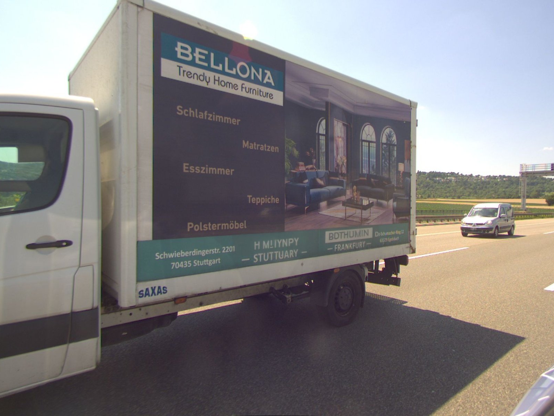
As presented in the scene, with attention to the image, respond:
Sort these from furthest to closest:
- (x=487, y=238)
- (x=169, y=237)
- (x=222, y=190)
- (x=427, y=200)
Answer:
(x=487, y=238) > (x=427, y=200) > (x=222, y=190) > (x=169, y=237)

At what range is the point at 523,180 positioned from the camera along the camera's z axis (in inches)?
2053

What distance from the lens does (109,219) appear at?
2571 millimetres

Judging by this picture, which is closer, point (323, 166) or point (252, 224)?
point (252, 224)

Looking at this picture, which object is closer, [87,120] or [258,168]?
[87,120]

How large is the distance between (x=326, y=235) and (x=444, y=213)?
29.2m

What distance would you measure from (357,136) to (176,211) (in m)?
2.44

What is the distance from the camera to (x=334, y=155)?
396 centimetres

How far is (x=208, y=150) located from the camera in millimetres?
2938

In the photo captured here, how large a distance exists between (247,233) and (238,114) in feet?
3.43

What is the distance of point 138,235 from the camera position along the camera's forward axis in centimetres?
266

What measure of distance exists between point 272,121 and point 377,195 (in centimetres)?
190

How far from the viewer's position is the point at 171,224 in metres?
2.87

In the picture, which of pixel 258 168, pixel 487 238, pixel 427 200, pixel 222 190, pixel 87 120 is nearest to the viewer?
pixel 87 120

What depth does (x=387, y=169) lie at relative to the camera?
15.4 feet

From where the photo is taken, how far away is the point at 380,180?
4.54m

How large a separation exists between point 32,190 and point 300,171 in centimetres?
231

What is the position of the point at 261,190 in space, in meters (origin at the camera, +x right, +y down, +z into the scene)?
(-0.15, -0.16, 3.30)

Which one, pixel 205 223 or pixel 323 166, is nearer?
pixel 205 223

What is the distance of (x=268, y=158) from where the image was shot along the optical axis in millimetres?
3342

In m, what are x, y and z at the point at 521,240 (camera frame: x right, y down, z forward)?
(10.72, 1.37, 15.10)

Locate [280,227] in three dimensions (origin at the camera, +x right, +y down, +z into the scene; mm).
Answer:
(41, 184, 3450)

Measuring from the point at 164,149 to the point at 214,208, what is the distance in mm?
619
